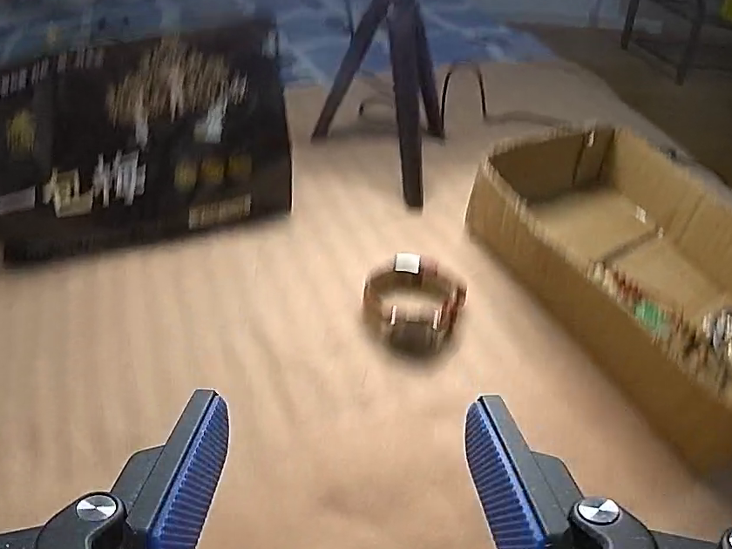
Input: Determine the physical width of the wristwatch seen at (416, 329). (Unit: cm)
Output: About 6.3 centimetres, judging by the image.
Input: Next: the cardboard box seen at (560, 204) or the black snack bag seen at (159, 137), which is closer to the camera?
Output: Pretty sure it's the black snack bag.
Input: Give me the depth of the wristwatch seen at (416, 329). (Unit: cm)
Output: That's 31.5 centimetres.
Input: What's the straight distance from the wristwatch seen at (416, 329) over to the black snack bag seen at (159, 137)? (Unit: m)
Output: ~0.216 metres
